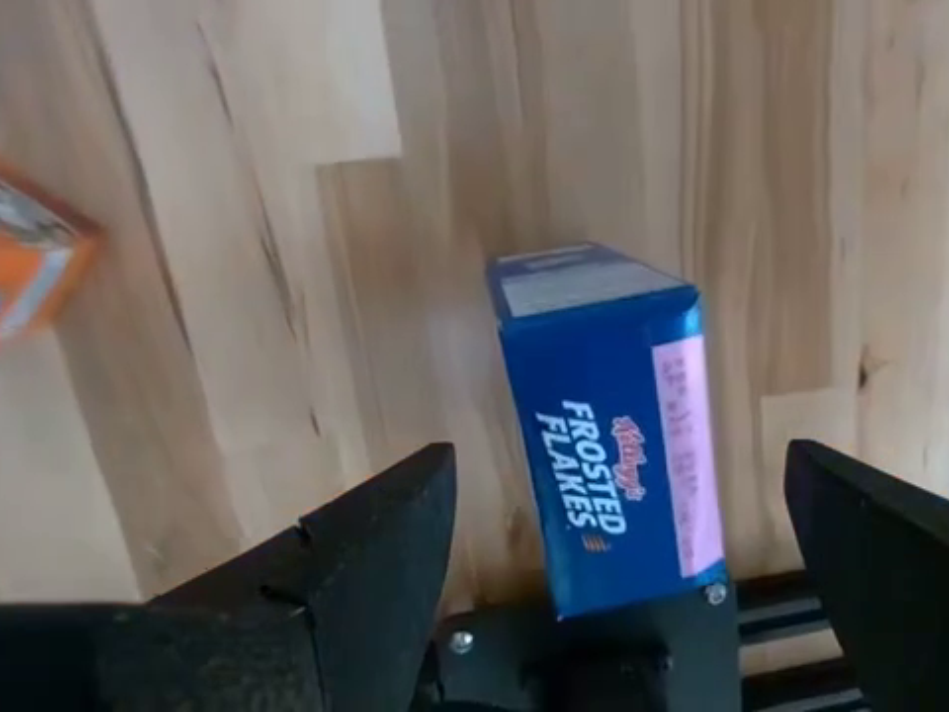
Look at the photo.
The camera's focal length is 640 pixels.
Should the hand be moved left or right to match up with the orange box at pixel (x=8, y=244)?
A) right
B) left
B
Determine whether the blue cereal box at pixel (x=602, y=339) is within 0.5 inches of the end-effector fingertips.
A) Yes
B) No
B
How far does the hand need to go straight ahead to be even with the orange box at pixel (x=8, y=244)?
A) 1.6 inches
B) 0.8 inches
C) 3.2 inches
C
